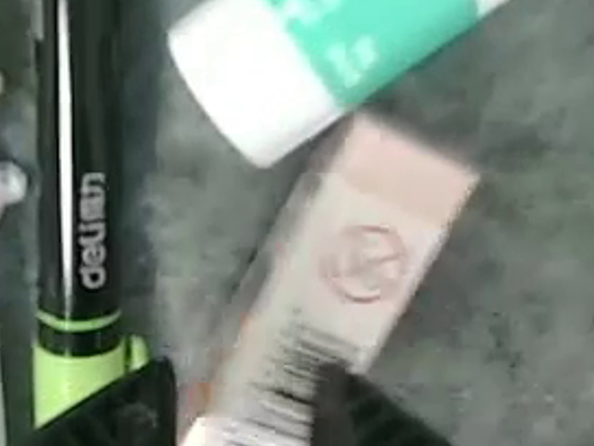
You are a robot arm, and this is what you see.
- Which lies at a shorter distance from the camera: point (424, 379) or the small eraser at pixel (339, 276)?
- the small eraser at pixel (339, 276)
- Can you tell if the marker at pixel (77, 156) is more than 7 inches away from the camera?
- no
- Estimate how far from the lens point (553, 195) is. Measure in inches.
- 5.3 inches
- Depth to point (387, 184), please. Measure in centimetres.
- 11.8 centimetres
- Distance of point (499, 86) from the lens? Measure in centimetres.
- 13.0 centimetres
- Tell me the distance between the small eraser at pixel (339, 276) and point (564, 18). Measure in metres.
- 0.044 metres
